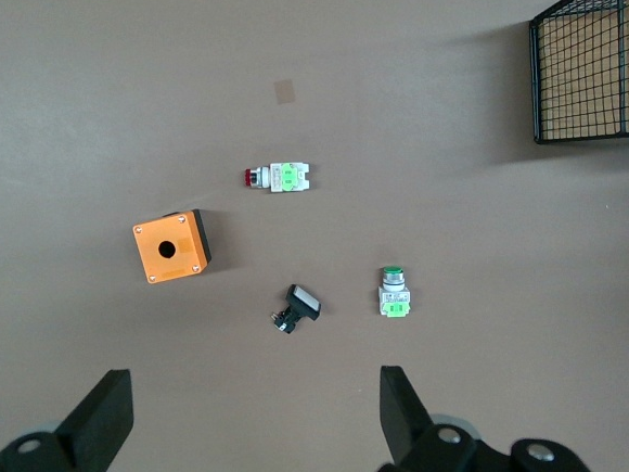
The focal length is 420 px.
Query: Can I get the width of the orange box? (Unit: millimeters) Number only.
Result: 84
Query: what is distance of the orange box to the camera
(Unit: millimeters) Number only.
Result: 520
